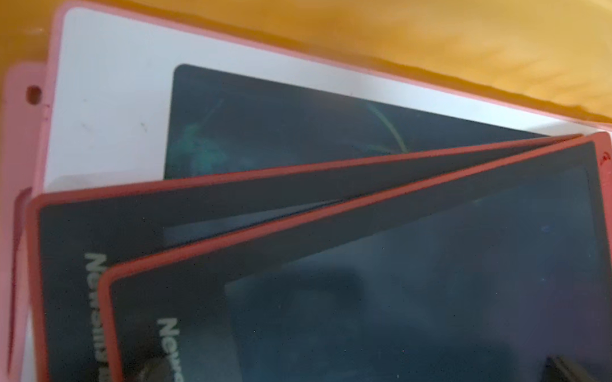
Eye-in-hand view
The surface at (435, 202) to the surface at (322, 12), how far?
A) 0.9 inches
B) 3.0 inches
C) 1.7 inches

B

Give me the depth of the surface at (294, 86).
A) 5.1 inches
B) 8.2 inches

A

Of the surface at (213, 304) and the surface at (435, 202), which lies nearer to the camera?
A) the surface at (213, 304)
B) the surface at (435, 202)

A

